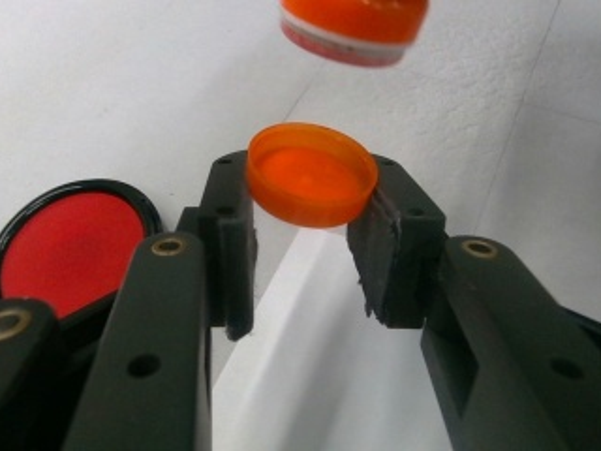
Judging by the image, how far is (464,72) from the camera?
19.9 centimetres

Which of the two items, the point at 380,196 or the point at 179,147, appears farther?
the point at 179,147

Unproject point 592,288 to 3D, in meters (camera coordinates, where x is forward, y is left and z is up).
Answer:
(0.144, -0.099, -0.021)

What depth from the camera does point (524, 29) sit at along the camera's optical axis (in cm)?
21.1

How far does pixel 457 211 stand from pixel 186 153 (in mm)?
117

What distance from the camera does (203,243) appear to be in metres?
0.080

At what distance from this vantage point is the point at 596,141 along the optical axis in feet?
0.574

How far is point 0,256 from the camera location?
0.146 m

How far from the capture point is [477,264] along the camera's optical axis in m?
0.073

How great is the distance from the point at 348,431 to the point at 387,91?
0.482ft

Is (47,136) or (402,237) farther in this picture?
(47,136)

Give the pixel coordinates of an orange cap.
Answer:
(310, 175)

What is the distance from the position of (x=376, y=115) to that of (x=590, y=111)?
3.56 inches

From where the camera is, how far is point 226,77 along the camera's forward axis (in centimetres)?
20.5

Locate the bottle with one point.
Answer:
(354, 29)

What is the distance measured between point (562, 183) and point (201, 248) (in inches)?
5.99

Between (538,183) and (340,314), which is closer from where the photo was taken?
(340,314)

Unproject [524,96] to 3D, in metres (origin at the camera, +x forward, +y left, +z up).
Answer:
(0.189, -0.101, 0.058)

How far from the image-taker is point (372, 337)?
13.9 cm
